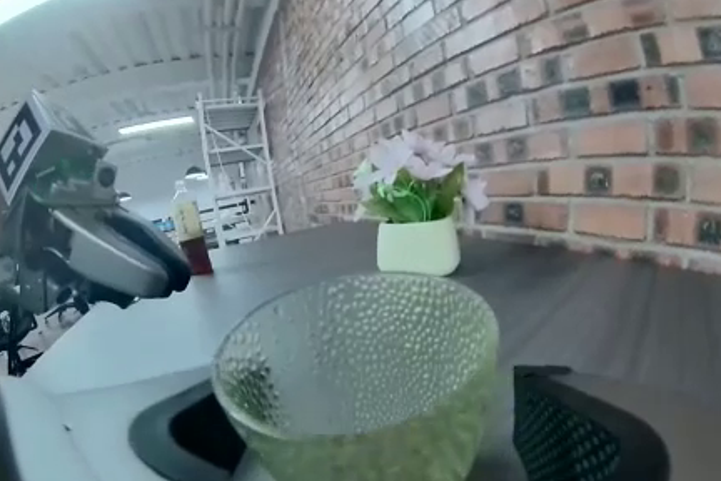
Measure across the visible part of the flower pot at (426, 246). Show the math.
Actual size ≈ 11.6 cm
Edges: (378, 246), (458, 246)
Size in the image = 458 − 378 = 80 px
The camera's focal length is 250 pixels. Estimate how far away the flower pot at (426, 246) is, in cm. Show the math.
Depth = focal length × actual size ÷ size in the image = 250 × 11.6 ÷ 80 = 36.2 cm
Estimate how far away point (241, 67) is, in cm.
271.1
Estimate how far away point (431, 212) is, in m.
0.346
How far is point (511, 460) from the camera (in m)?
0.094
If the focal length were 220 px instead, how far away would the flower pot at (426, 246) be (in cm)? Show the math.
Depth = focal length × actual size ÷ size in the image = 220 × 11.6 ÷ 80 = 31.9 cm
